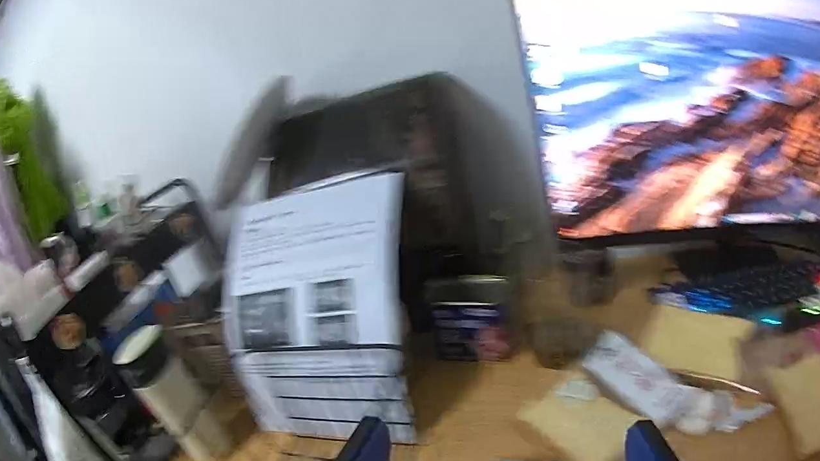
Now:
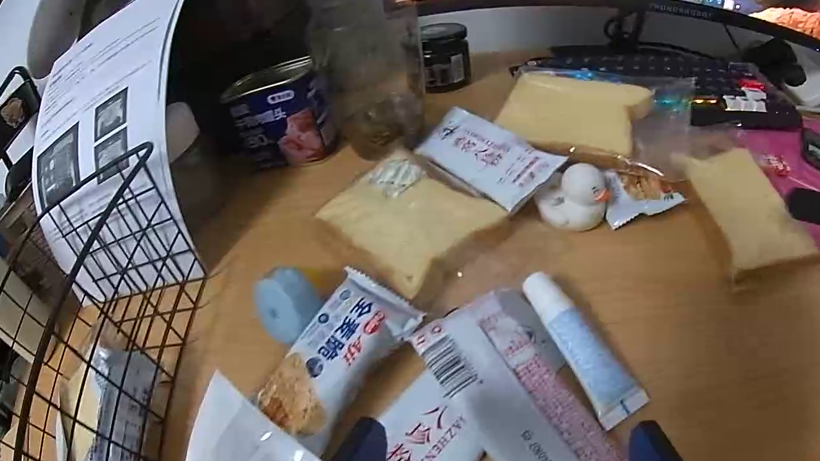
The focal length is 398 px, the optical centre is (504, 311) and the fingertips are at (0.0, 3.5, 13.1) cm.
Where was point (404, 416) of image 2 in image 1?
out of view
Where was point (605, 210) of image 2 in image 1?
[720, 421]
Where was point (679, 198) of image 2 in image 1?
[768, 407]
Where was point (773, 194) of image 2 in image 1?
out of view
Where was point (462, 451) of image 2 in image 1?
out of view
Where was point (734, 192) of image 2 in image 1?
[806, 393]
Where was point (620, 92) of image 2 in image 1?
[730, 325]
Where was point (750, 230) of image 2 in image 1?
[816, 422]
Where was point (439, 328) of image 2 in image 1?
out of view
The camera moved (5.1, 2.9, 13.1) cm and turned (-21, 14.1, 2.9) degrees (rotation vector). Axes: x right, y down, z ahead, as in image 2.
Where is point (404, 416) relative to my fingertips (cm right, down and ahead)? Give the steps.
Match in image 1: out of view, so can't triangulate
Depth: about 17.4 cm
Right of the camera: about -4.6 cm
Down from the camera: about 4.8 cm
From the fingertips = (right, down, depth) - fingertips = (-4.6, 4.8, 17.4) - (0.0, 3.5, 13.1) = (-4.6, 1.3, 4.3) cm
Would the fingertips close on that exact spot? no
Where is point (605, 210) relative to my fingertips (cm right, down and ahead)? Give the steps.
Match in image 1: (720, 421)
Lens distortion: too large to triangulate
Depth: about 24.5 cm
Right of the camera: about 6.5 cm
Down from the camera: about -6.5 cm
From the fingertips = (right, down, depth) - fingertips = (6.5, -6.5, 24.5) - (0.0, 3.5, 13.1) = (6.5, -10.0, 11.4) cm
Would the fingertips close on that exact spot? no
